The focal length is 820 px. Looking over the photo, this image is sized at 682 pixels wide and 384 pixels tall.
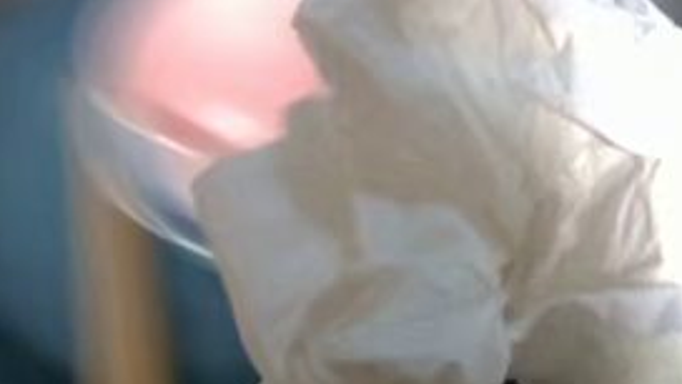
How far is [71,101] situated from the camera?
1.109 ft

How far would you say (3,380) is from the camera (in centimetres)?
28.9

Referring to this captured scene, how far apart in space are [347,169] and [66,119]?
0.854ft

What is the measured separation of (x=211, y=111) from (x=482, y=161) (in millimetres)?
178

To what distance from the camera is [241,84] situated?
0.273 m

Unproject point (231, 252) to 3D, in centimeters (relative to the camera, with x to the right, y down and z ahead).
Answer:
(-1.3, 0.7, 10.1)

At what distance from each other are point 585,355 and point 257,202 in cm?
4.4

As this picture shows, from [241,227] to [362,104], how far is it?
21mm

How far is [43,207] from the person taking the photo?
0.325 metres

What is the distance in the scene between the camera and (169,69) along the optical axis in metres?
0.269

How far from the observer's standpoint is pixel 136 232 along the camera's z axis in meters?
0.300

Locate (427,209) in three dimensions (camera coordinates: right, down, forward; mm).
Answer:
(11, 2, 98)

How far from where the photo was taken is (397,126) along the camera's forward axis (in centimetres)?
10.0

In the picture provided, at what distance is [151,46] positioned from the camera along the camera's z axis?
27.0 centimetres

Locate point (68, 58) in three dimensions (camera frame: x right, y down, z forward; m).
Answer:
(-0.106, -0.053, 0.334)

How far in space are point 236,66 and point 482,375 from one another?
20.5 cm

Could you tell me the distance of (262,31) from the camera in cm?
28.4
